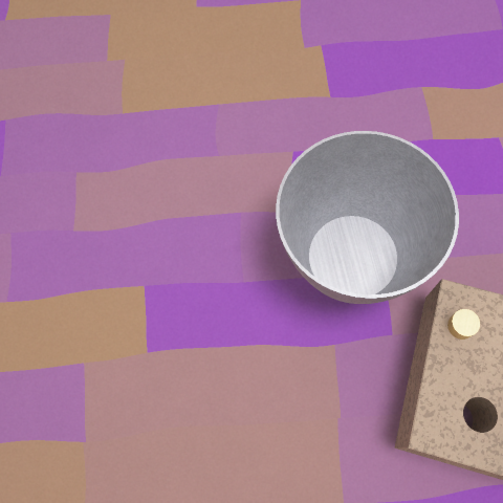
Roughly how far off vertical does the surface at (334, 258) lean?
approximately 90°
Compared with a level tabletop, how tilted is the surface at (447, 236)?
approximately 83°
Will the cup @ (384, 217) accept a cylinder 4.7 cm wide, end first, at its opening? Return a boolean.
true
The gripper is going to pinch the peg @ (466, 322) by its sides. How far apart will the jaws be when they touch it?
approximately 1.2 cm
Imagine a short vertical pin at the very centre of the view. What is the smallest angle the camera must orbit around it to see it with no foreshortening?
approximately 70°
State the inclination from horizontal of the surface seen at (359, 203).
approximately 72°
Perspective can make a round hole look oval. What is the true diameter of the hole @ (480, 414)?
approximately 1.5 cm
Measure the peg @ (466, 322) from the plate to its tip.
approximately 0.8 cm
